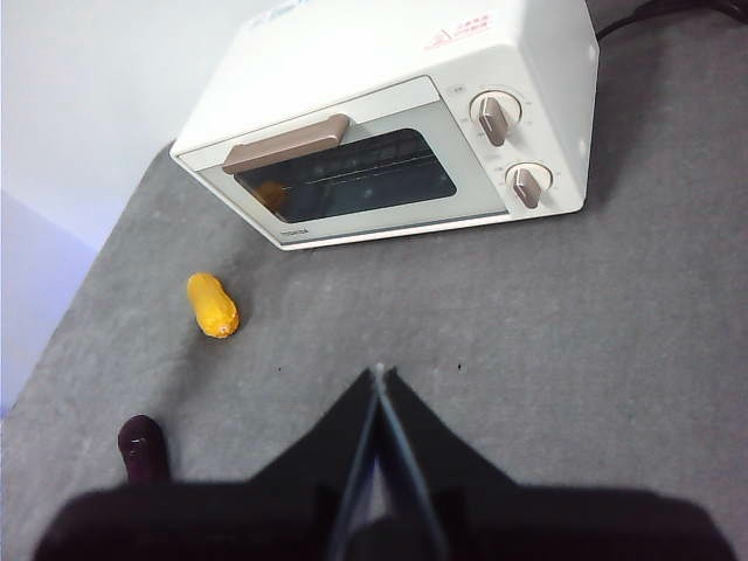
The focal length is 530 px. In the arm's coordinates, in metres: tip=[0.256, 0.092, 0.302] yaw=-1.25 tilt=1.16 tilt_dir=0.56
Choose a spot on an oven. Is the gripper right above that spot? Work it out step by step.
Oven: at (397, 130)
Going straight down, the gripper lands: below the image
Error right in the image ~ -0.047 m
Error up in the image ~ 0.303 m
Image right, in the arm's axes = (cos(yaw), sin(yaw)) = (cos(-1.25), sin(-1.25)) = (0.315, -0.949)
Image up, in the arm's axes = (-sin(yaw), cos(yaw)) = (0.949, 0.315)
Move = error right * image right + error up * image up = -0.047 * (0.315, -0.949) + 0.303 * (0.949, 0.315) = (0.273, 0.140) m
Goal = tip + move = (0.256, 0.092) + (0.273, 0.140) = (0.529, 0.232) m
Length of the move = sqrt(0.273**2 + 0.140**2) = 0.307 m
Lined up (within 0.02 m)? 0.307 >= 0.02, so no
